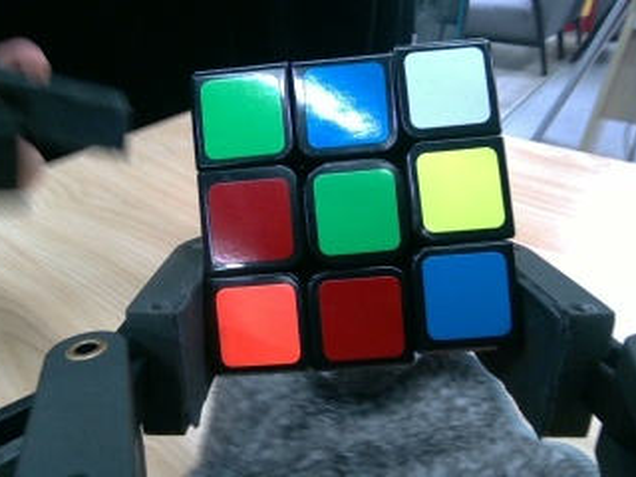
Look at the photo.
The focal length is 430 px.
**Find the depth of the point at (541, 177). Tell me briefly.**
The point at (541, 177) is at a depth of 403 millimeters.

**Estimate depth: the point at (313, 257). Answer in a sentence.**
From the lens, the point at (313, 257) is about 84 millimeters away.

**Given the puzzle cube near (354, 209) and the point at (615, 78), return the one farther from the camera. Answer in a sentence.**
Ranking the puzzle cube near (354, 209) and the point at (615, 78) by depth, the farther comes out as the point at (615, 78).

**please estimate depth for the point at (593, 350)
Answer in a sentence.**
The range from the camera to the point at (593, 350) is 71 millimeters.

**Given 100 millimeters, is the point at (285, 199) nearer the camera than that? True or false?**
true

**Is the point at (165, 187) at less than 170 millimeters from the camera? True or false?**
false

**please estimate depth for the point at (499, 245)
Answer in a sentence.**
The camera is separated from the point at (499, 245) by 82 millimeters.

